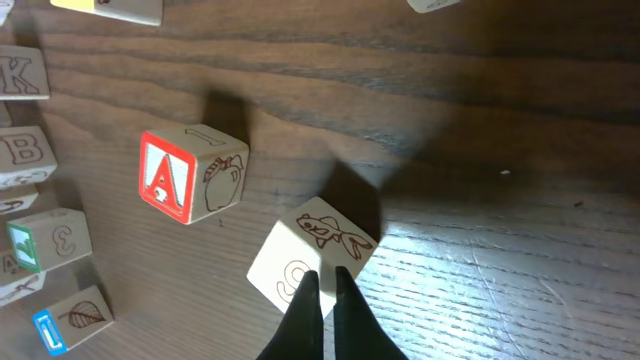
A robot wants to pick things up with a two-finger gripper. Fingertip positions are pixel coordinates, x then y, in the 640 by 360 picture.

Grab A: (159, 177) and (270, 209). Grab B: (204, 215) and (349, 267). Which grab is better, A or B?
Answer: A

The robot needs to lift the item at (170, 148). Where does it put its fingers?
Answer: [[221, 226], [223, 108]]

